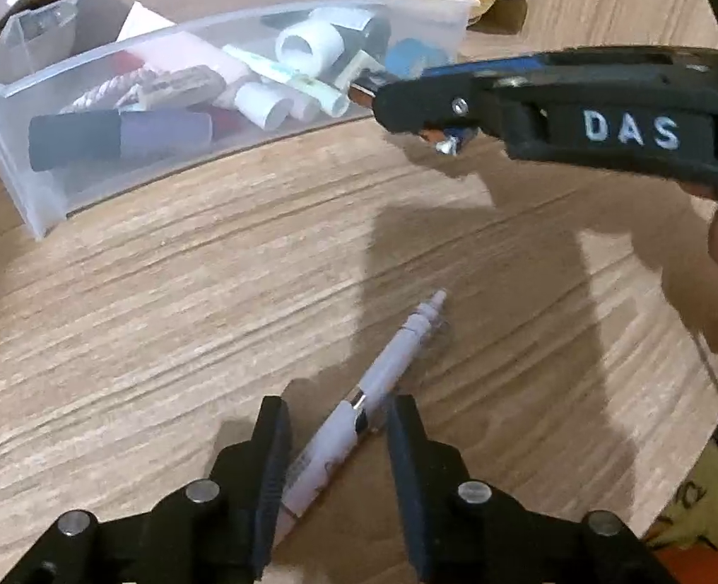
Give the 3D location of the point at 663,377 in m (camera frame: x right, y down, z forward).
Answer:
(0.131, 0.036, 0.150)

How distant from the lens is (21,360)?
12.7cm

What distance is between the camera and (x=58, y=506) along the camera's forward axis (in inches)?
3.93

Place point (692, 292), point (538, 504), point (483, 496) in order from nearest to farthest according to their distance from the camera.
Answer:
point (483, 496) → point (538, 504) → point (692, 292)

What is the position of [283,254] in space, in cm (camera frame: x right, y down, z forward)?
(-3.0, -1.5, 17.0)

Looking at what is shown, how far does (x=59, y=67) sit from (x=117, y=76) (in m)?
0.03

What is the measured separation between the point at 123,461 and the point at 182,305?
0.06 metres

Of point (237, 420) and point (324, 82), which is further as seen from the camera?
point (324, 82)

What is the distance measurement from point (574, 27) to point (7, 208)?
477 mm

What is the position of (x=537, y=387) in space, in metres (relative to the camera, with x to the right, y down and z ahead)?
(0.064, 0.034, 0.144)

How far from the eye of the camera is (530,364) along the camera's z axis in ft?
0.49

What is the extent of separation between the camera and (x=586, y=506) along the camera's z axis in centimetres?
11.8

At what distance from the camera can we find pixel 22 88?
0.364ft

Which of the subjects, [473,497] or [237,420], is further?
[237,420]

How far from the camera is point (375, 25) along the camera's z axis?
0.19m

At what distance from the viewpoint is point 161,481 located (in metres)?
0.11

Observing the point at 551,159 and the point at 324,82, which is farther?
the point at 324,82

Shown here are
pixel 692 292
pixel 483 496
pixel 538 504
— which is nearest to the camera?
pixel 483 496

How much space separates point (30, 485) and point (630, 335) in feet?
0.78

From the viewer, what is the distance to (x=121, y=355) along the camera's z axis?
135 mm

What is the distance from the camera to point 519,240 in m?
0.19

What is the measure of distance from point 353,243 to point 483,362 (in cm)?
7.0

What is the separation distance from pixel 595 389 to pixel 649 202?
15.6 centimetres
